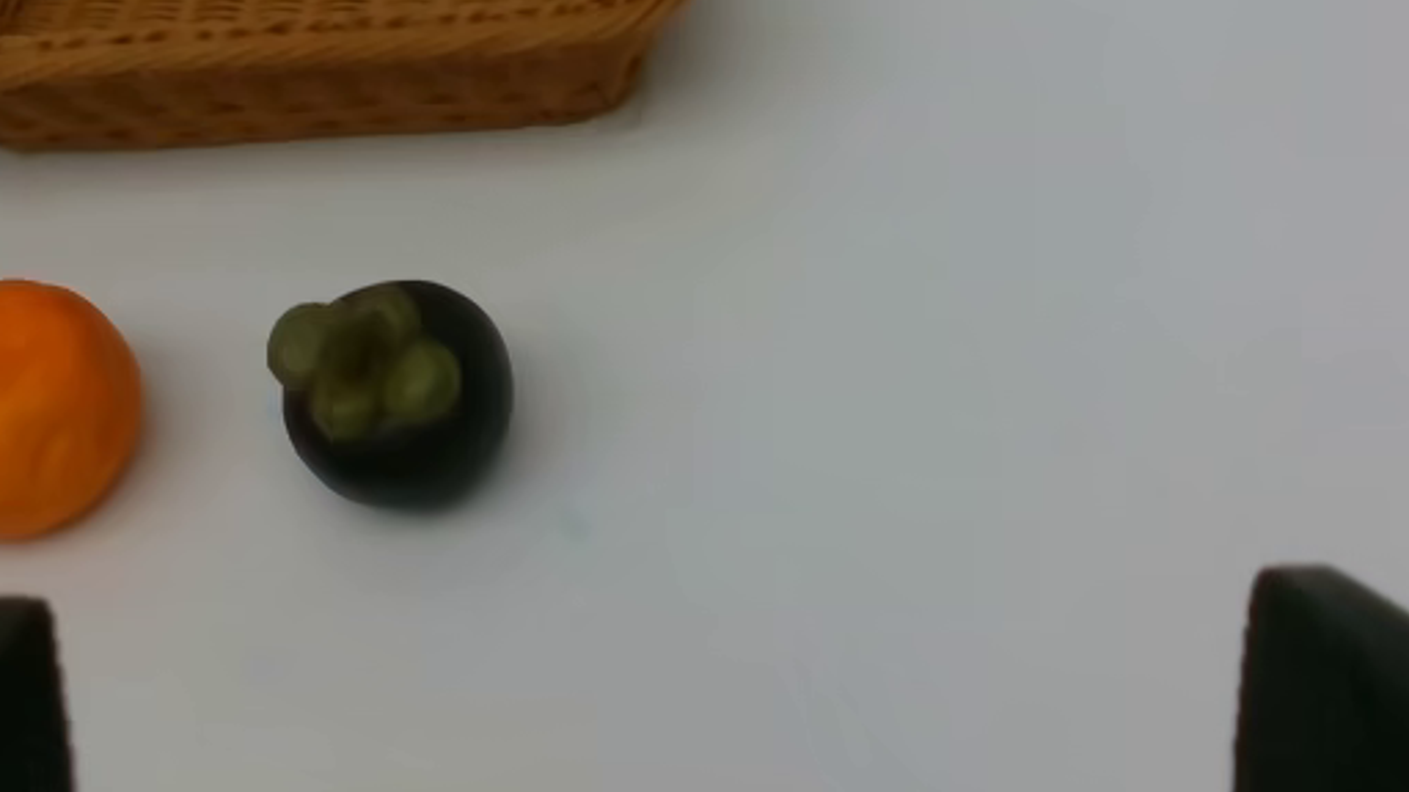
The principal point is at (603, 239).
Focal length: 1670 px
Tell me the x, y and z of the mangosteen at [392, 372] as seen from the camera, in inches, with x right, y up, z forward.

(-2.1, -1.3, 16.7)

